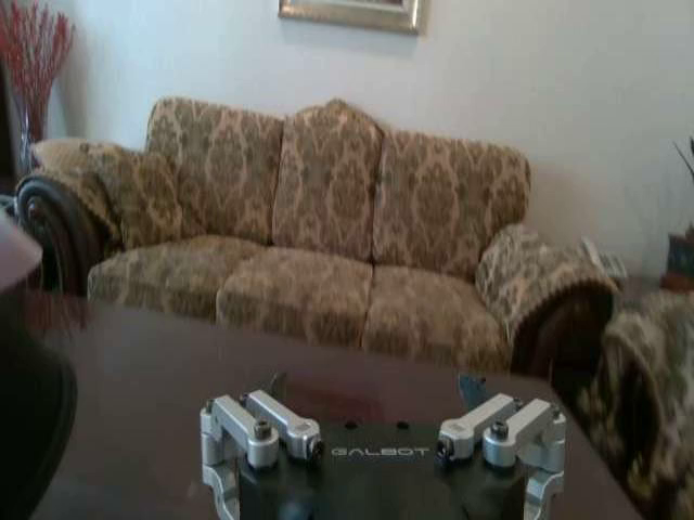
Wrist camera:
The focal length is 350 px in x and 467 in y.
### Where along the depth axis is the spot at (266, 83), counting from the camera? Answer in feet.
6.9

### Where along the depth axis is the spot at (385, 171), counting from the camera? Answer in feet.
5.9

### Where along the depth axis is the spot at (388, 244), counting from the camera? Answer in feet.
5.9

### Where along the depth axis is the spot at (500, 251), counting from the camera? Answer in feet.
5.2

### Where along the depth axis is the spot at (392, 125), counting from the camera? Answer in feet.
6.8

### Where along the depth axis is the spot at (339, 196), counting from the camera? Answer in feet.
6.0

